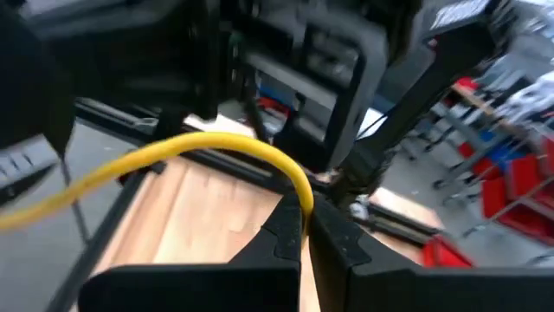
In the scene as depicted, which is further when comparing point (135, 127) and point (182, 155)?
point (182, 155)

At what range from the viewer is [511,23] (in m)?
0.346

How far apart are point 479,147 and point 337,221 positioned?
143.51 inches

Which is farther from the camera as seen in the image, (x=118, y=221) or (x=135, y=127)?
(x=135, y=127)

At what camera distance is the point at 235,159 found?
0.541m

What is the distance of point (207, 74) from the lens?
0.114m

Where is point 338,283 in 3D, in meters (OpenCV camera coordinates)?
(0.014, 0.030, 0.066)

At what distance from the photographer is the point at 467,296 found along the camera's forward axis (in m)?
0.037

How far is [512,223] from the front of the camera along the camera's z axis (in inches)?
102.79

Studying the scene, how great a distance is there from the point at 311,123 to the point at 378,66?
33 mm

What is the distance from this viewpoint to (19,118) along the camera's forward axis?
7.5 centimetres

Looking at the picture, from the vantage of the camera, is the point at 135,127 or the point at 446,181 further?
the point at 446,181

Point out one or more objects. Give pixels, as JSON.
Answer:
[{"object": "yellow cord", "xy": [302, 198]}]

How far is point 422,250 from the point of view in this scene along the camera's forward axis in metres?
0.650

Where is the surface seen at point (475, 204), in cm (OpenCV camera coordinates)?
(208.2, 49.0, 293.4)

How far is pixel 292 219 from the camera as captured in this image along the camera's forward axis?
8.1cm

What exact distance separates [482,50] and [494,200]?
9.701ft

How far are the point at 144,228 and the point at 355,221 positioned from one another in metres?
0.411
